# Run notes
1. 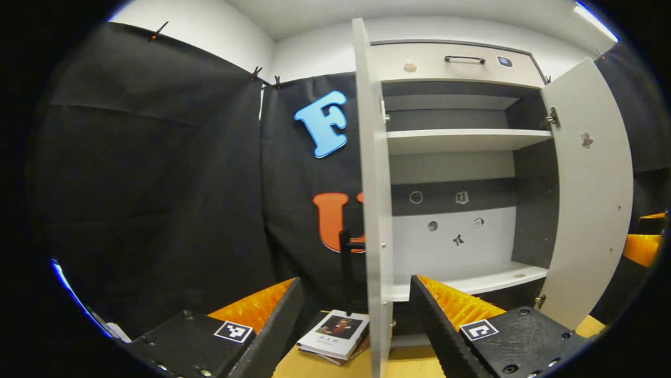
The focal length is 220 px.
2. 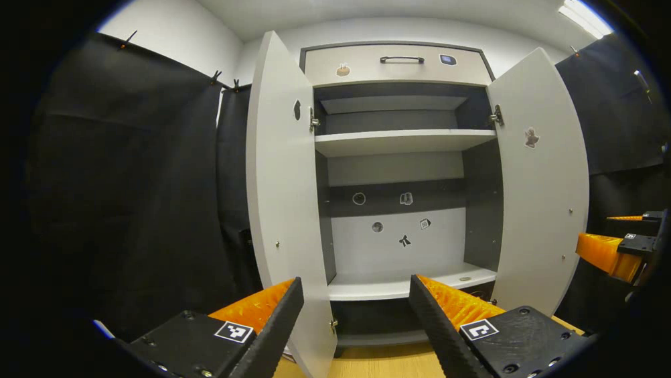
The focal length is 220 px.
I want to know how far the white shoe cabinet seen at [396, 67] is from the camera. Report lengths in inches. ~15.3in
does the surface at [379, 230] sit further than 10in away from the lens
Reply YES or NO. YES
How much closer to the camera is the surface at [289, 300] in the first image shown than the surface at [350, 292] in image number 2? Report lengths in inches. 13.0in
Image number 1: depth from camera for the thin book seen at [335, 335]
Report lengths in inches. ~19.8in
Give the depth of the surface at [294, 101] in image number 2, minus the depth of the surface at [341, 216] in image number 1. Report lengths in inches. -20.3in
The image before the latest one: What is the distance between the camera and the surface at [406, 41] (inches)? ~14.4in
